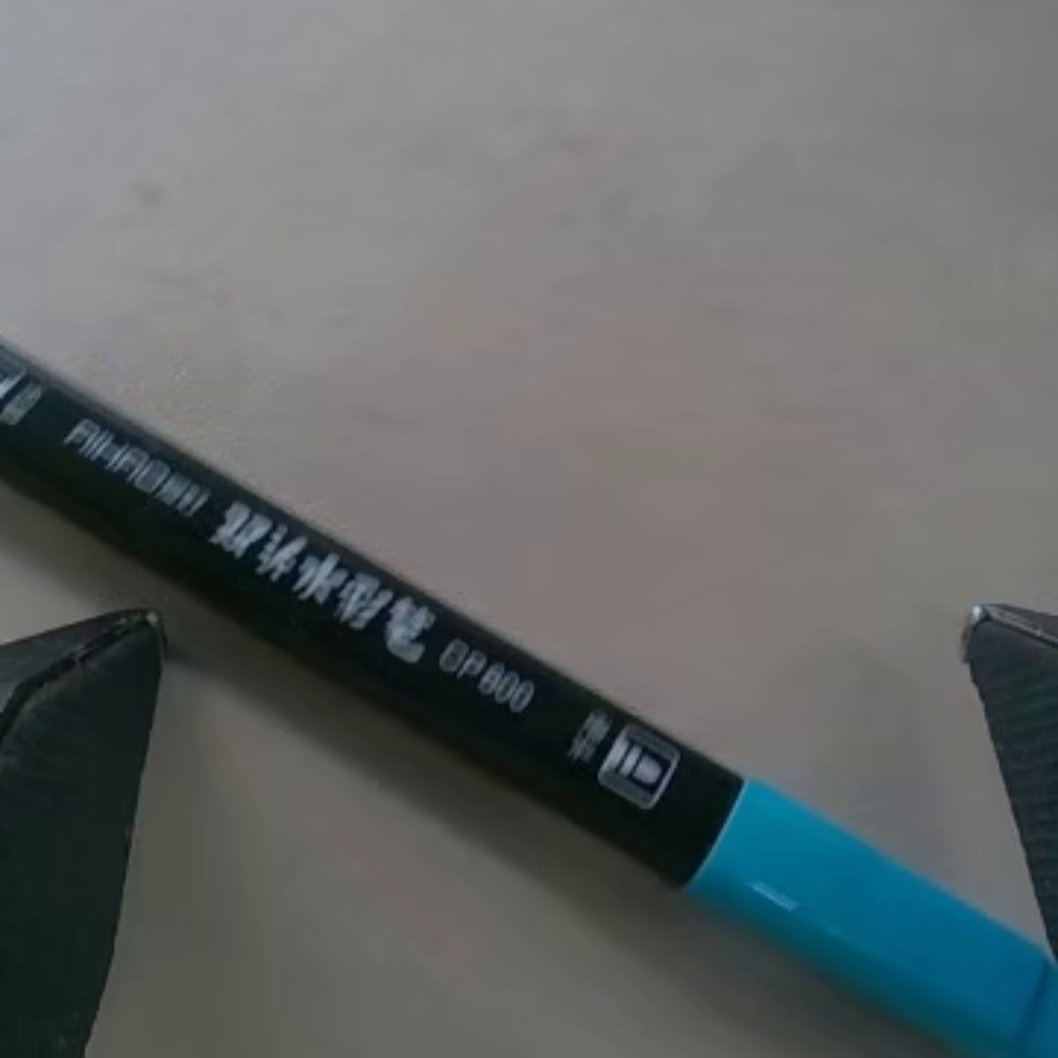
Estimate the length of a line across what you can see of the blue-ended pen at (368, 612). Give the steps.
True size ≈ 1.0 cm
Edges: (331, 676), (392, 572)
Apparent size = sqrt((392 - 331)^2 + (676 - 572)^2) = 121 px
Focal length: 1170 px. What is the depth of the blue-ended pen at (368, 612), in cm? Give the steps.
Distance = focal length * true size / apparent size = 1170 * 1.0 / 121 = 9.7 cm
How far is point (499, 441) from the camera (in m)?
0.113
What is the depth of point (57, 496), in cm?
10.4
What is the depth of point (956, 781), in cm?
10.2
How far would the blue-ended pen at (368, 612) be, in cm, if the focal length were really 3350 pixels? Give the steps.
Distance = focal length * true size / apparent size = 3350 * 1.0 / 121 = 27.7 cm
